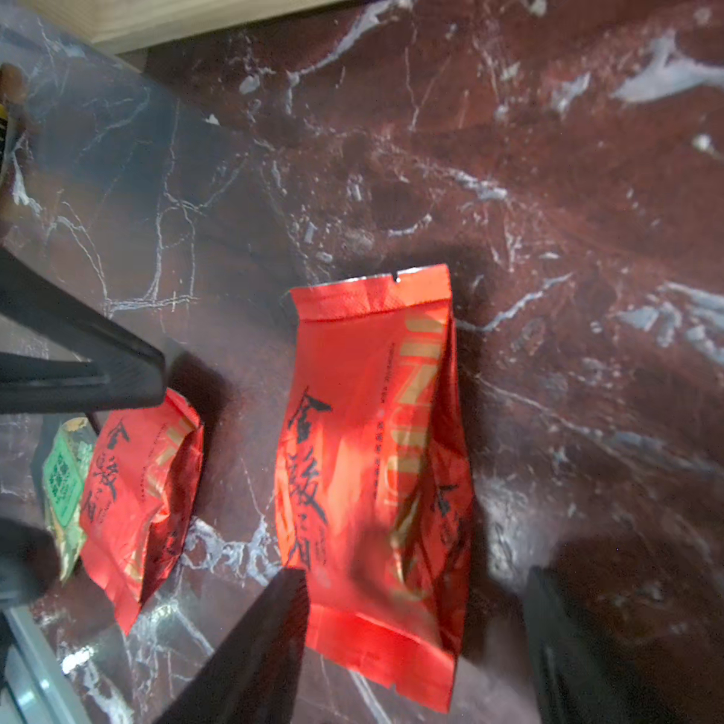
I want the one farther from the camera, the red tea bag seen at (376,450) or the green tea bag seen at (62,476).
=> the green tea bag
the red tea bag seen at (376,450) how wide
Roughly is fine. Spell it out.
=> six centimetres
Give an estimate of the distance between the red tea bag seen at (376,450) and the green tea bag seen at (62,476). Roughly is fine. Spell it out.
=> twenty-four centimetres
